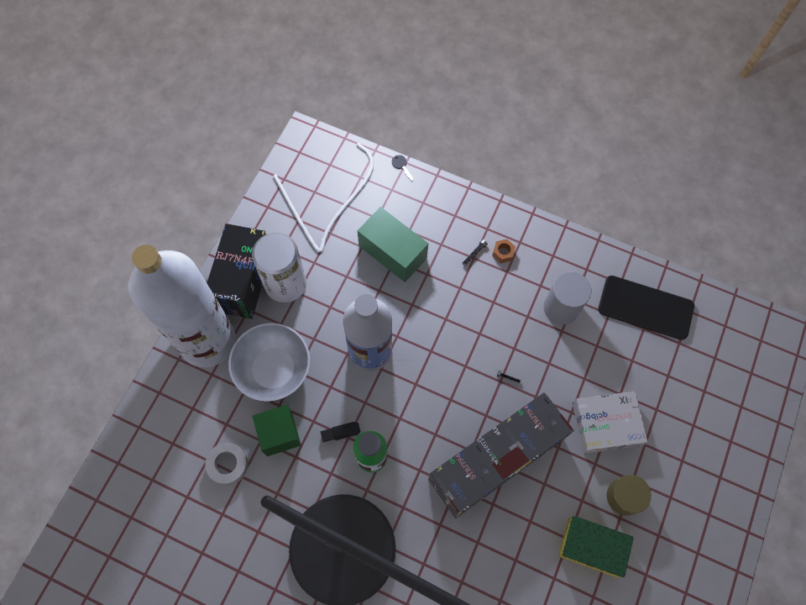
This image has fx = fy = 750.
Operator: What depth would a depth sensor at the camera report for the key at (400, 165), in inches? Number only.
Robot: 50.0
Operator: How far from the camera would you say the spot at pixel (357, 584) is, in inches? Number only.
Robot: 40.2
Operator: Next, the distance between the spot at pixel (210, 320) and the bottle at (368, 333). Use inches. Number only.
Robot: 8.5
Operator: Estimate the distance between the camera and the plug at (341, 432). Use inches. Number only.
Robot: 43.1
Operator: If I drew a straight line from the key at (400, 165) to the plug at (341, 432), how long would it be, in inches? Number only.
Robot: 18.2
